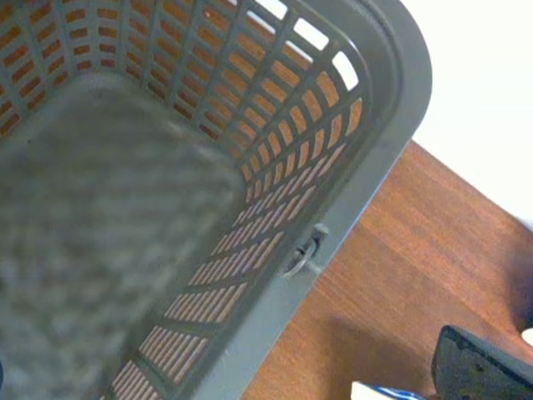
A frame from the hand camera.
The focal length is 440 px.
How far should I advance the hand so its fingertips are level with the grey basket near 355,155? About 15.7 centimeters.
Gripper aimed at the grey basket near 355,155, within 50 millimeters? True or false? False.
